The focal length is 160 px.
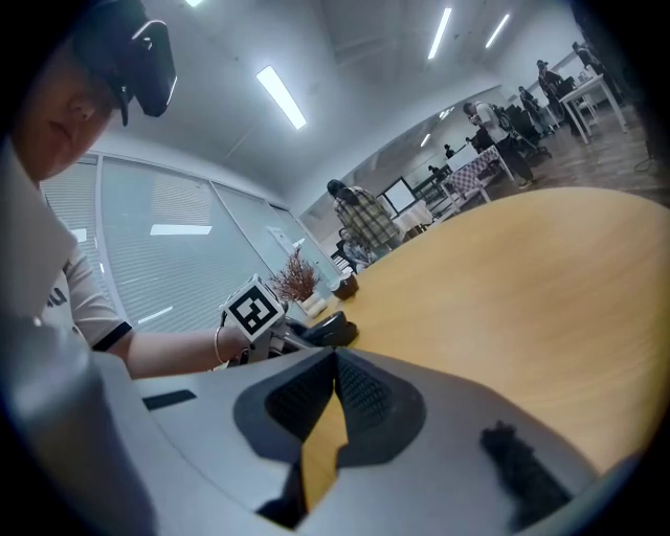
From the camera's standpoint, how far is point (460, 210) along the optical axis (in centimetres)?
269.7

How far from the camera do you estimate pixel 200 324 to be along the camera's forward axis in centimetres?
58.3

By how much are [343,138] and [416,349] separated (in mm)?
3865

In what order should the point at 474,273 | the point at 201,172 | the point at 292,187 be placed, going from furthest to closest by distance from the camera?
1. the point at 292,187
2. the point at 201,172
3. the point at 474,273

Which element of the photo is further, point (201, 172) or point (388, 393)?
point (201, 172)

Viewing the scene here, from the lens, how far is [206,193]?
1164mm

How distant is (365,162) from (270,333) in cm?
374.5

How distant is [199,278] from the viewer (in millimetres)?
717

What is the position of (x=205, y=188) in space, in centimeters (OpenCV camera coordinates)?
(-127.3, -76.6, 117.9)

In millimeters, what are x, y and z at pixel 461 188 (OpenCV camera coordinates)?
(2237, -1421, 2241)

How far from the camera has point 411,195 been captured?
2.11 m

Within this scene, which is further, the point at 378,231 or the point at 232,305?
the point at 378,231

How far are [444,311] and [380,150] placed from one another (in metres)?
3.81

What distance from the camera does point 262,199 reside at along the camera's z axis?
2.26m

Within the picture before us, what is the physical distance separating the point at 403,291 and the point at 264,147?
316.8cm

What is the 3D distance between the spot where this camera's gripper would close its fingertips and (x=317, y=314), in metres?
0.54

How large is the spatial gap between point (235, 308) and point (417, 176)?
4.94 metres

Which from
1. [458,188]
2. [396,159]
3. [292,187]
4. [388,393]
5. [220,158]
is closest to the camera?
[388,393]

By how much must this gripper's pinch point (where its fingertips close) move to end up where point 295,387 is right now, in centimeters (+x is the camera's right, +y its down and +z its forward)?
(-1.3, 0.5, -4.2)

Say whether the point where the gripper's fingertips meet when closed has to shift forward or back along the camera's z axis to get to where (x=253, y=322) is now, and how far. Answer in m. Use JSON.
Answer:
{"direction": "forward", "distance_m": 0.095}

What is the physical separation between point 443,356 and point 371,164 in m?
4.09

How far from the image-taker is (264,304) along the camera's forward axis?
0.21 m

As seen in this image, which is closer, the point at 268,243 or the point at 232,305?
the point at 232,305

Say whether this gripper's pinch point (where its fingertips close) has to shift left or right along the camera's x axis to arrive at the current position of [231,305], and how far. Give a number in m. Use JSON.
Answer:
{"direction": "left", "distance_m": 0.143}

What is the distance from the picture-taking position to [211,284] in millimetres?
774

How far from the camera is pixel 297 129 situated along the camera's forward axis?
77.55 inches

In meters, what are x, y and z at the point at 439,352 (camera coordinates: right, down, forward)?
(0.102, 0.084, 0.131)
